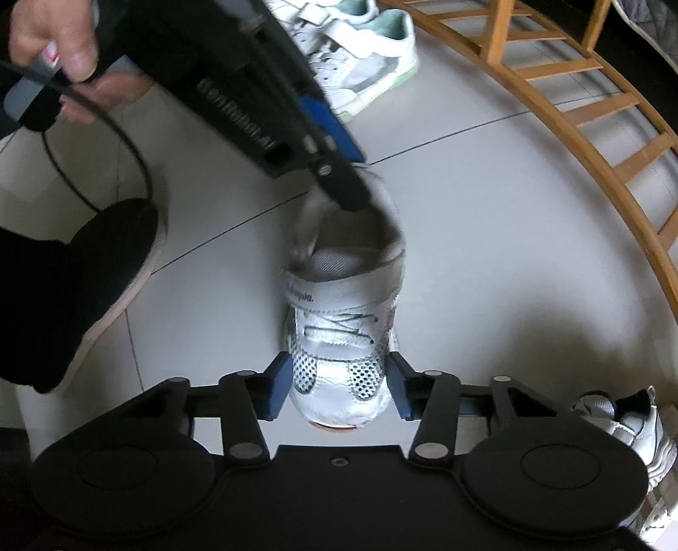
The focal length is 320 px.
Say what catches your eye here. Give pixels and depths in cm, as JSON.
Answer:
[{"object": "floor", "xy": [487, 254], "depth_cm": 22.1}]

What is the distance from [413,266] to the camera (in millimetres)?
226

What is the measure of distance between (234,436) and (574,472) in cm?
7.1

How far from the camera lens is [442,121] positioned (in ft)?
0.877

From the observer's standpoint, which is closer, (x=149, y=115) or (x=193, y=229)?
(x=193, y=229)

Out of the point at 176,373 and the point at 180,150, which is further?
the point at 180,150

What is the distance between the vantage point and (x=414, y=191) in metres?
0.246

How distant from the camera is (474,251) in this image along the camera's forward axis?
0.731ft

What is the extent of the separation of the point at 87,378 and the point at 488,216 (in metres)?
0.399

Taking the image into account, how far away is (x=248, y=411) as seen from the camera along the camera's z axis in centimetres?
7.2

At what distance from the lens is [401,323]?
21.5cm

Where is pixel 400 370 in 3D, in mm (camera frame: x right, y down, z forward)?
(22, 31, 113)

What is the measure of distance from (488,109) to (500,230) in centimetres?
14.7

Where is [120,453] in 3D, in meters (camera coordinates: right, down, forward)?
(-0.044, 0.034, 0.046)

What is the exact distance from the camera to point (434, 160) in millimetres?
253

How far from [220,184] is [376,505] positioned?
29.6 cm

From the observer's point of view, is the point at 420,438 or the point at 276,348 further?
the point at 276,348

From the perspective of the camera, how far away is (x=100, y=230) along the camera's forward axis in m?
0.235
